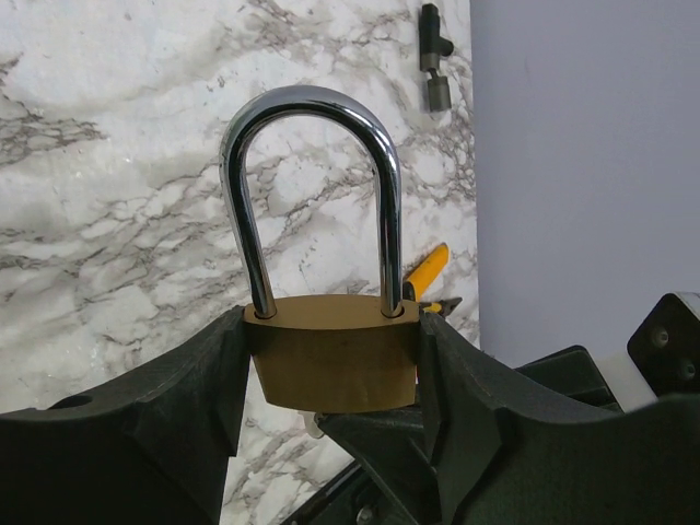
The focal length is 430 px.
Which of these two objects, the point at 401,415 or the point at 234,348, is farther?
the point at 401,415

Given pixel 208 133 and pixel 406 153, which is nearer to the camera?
pixel 208 133

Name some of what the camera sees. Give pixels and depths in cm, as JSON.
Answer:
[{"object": "padlock", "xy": [330, 366], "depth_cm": 13.5}, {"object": "shackle", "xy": [311, 98], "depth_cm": 10.2}]

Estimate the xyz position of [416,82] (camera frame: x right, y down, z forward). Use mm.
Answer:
(80, -238, 550)

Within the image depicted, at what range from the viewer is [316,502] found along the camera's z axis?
470 mm

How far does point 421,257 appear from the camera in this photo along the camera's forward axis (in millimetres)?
594

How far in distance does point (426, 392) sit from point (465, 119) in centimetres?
61.7

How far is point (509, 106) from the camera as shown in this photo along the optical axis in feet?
2.190

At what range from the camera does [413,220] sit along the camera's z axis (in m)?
0.571

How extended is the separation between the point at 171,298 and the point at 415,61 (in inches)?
16.55

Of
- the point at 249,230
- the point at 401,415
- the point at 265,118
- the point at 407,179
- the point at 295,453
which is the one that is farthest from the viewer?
the point at 407,179

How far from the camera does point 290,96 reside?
0.103 meters

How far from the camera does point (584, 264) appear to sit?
2.144 ft

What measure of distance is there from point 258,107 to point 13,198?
225 millimetres

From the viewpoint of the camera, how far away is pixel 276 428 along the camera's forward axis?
0.415 m

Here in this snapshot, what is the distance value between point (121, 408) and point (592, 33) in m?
0.715

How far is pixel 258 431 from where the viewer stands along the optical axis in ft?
1.309

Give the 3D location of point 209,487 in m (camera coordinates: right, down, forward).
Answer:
(-0.033, 0.051, 0.099)
